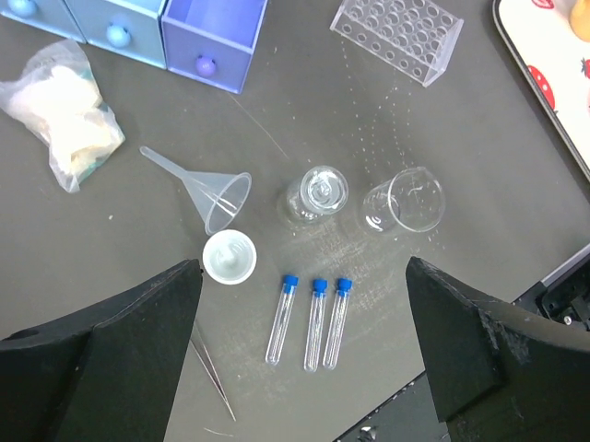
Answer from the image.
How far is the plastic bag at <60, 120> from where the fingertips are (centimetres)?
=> 25.4 cm.
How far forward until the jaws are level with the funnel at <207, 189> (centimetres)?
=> 13.0 cm.
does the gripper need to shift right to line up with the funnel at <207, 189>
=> No.
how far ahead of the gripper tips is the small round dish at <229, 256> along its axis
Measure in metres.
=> 0.095 m.
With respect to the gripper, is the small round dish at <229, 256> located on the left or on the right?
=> Left.
